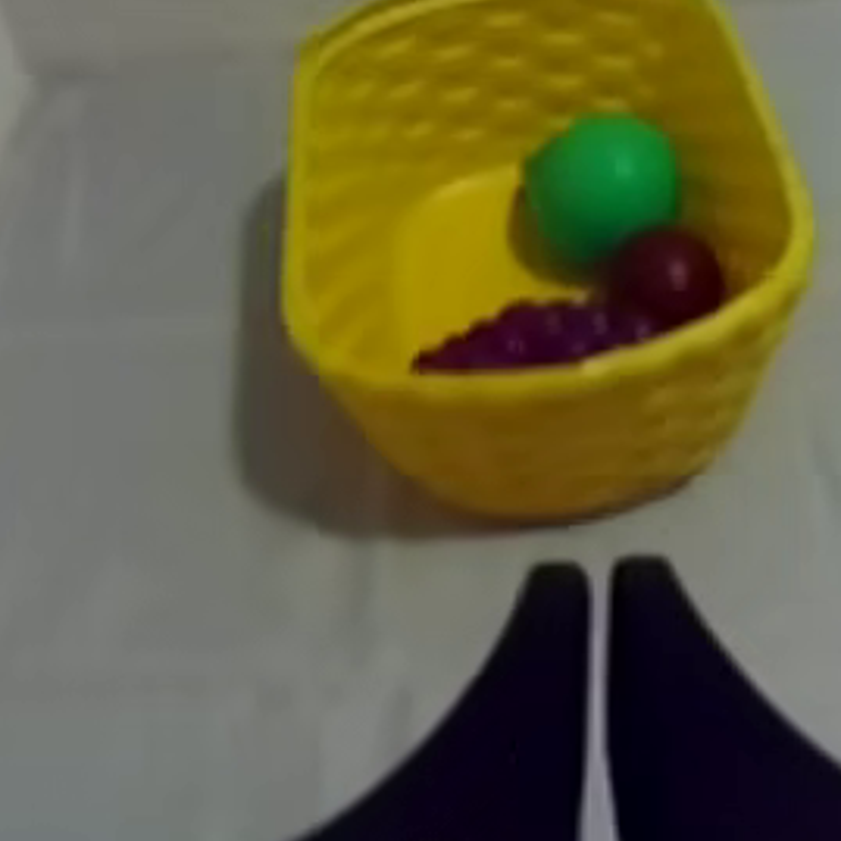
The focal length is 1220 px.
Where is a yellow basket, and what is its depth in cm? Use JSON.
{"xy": [551, 411], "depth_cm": 38.3}
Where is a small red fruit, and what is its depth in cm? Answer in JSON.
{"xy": [667, 273], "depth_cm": 49.9}
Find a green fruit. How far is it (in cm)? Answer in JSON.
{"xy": [601, 182], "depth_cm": 52.0}
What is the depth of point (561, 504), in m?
0.437
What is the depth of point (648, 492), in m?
0.449
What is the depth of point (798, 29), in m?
0.652
